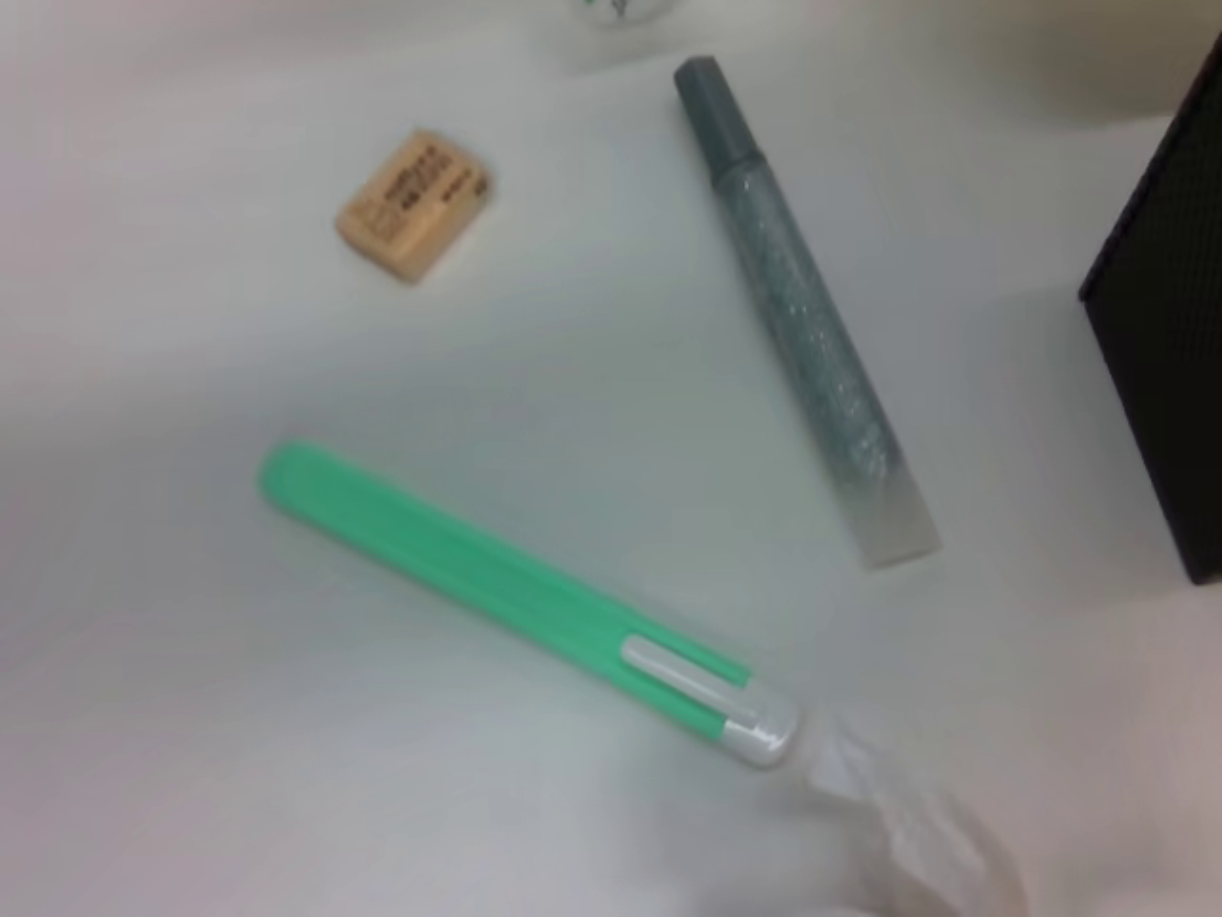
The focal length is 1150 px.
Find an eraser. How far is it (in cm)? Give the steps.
Position in the image: (430, 190)
Opposite edges: (370, 256), (462, 152)
Apparent span = sqrt((462 - 370)**2 + (256 - 152)**2) = 139 px
Physical span ~ 3.3 cm
Distance = focal length * physical span / apparent span = 1150 * 3.3 / 139 = 27.3 cm
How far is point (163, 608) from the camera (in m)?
0.25
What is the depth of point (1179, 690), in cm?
22.5
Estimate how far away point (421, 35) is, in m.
0.30
